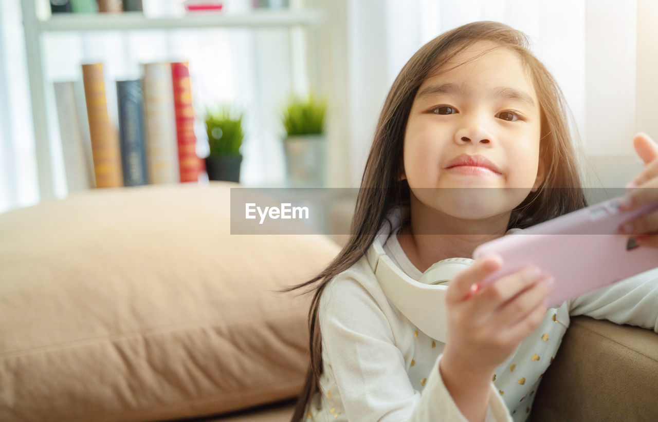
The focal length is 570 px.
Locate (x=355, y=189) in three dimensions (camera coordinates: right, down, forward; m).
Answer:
(0.08, -0.07, 1.78)

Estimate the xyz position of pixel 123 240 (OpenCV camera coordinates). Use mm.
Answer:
(-329, 47, 921)

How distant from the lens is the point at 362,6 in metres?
1.66

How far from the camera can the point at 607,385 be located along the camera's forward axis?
0.57 meters

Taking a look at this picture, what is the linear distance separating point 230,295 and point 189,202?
37cm

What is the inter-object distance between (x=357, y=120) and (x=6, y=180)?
1.34m

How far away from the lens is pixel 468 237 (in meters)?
0.66

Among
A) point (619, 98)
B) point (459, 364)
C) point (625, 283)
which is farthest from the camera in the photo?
point (619, 98)

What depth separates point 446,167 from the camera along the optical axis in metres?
0.57

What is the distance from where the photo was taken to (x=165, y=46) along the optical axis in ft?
6.68

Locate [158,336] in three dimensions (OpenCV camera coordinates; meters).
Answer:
(-0.24, 0.17, 0.80)

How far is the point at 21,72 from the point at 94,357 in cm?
170

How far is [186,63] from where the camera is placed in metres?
1.80

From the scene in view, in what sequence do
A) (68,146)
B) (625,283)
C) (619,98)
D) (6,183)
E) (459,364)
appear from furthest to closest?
(6,183) > (68,146) > (619,98) > (625,283) > (459,364)

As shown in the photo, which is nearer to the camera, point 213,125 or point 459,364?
point 459,364

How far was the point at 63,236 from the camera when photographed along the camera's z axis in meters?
0.94

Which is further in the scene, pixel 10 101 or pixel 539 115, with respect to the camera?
pixel 10 101

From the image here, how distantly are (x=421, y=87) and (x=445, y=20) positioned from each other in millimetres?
560

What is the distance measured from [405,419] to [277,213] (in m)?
0.76

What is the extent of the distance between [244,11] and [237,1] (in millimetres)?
83

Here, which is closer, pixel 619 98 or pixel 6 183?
pixel 619 98

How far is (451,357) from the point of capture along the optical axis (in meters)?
0.43

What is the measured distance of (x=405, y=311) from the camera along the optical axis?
1.93 ft
